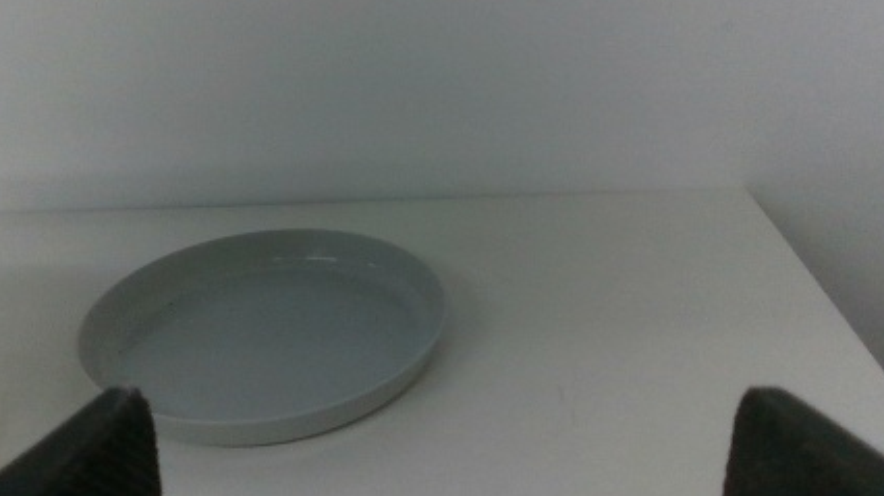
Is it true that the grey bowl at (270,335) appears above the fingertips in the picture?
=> yes
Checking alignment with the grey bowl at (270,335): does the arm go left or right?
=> left
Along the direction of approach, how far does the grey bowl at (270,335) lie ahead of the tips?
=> around 33.8cm
